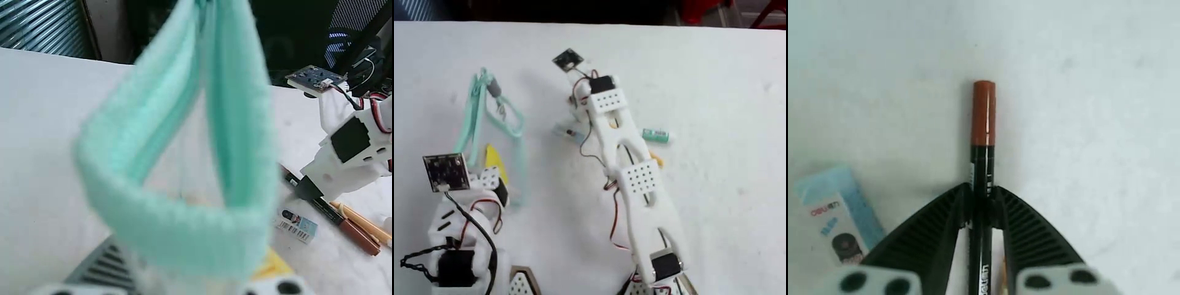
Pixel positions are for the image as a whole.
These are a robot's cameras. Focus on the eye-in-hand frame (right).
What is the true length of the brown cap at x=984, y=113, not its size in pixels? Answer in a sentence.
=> Measured end to end, the brown cap at x=984, y=113 is approximately 3 centimetres.
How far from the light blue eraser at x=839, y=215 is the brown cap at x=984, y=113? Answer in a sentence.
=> The straight-line distance between the brown cap at x=984, y=113 and the light blue eraser at x=839, y=215 is 8 centimetres.
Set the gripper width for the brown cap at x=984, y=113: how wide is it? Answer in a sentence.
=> The width of the brown cap at x=984, y=113 is 1 centimetre.
